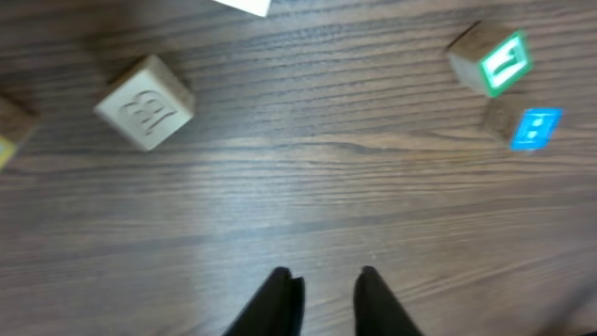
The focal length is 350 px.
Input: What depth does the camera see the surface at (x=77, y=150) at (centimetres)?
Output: 19.5 cm
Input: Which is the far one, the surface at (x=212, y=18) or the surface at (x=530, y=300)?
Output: The surface at (x=530, y=300)
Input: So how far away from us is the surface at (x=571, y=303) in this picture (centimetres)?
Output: 45.6 cm
